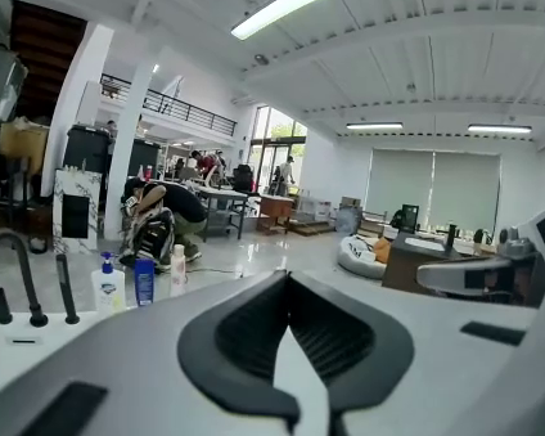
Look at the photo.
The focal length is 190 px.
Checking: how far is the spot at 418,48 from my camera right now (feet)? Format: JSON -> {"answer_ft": 4.3}
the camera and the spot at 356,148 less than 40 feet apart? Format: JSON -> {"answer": true}
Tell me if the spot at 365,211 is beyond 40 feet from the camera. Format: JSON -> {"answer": false}
